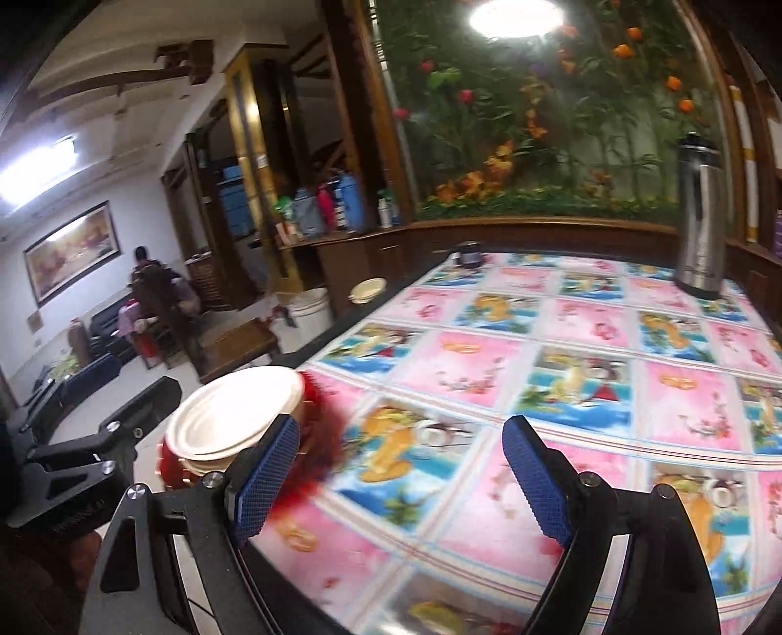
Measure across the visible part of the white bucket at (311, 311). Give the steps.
Physical size: about 27.6 cm
Opposite edges: (294, 321), (329, 306)
Apparent size = sqrt((329 - 294)^2 + (321 - 306)^2) = 38 px
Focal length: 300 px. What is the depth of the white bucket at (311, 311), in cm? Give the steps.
Depth = focal length * physical size / apparent size = 300 * 27.6 / 38 = 217.9 cm
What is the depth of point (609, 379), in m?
0.273
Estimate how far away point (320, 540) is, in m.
0.189
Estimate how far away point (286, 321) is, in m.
2.600
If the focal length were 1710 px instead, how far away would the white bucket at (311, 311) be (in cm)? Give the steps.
Depth = focal length * physical size / apparent size = 1710 * 27.6 / 38 = 1242.0 cm
